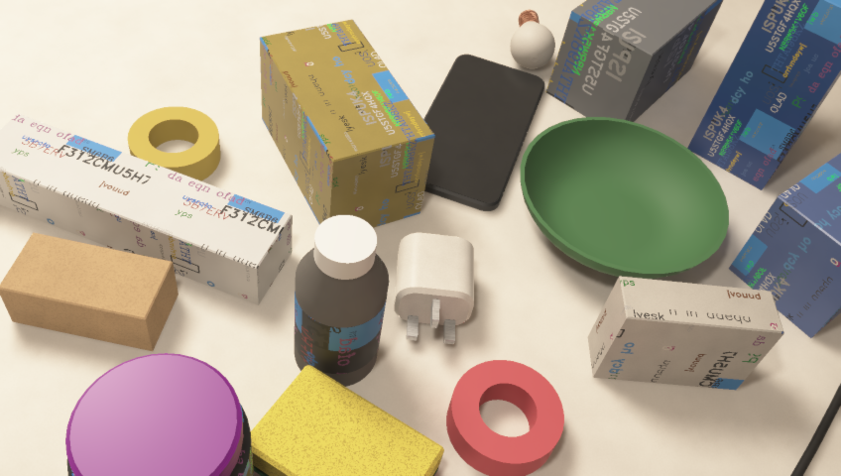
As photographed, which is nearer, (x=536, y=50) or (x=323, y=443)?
(x=323, y=443)

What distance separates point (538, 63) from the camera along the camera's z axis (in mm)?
643

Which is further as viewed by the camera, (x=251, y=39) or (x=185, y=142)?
(x=251, y=39)

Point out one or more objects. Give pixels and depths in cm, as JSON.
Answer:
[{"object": "bottle", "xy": [340, 300], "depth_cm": 39.5}]

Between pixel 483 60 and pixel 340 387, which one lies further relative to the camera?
pixel 483 60

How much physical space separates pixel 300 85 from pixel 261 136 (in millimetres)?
84

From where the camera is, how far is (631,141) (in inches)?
22.90

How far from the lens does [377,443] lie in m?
0.407

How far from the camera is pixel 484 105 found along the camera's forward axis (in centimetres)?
61.1

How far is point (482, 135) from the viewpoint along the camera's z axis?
0.589 m

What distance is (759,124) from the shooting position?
0.571 m

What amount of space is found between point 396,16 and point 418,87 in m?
0.092

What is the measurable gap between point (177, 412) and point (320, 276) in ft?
0.327

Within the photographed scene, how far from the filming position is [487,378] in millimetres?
446

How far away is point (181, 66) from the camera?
60.7cm

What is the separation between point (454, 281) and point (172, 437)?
198 millimetres

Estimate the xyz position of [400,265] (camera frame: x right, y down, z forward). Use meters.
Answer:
(-0.012, 0.016, 0.479)

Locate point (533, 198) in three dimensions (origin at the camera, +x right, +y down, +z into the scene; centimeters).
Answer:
(7.5, -2.6, 54.2)
